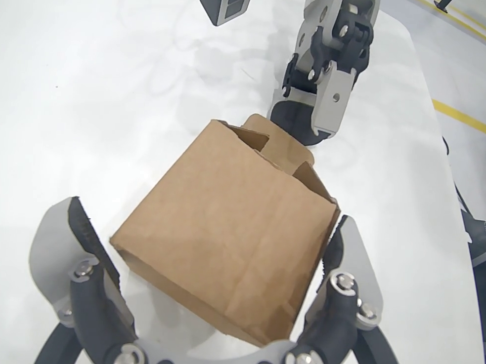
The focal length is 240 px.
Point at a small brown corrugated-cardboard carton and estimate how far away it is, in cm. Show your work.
Location: (232, 233)
Edges: (167, 173), (313, 272)
Size in pixels = √((313 − 167)² + (272 − 173)²) = 176 px
True size ≈ 8.0 cm
Distance = focal length × true size / size in pixels = 240 × 8.0 / 176 = 10.9 cm
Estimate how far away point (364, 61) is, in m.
0.18
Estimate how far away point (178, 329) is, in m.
0.15
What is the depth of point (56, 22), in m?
0.22
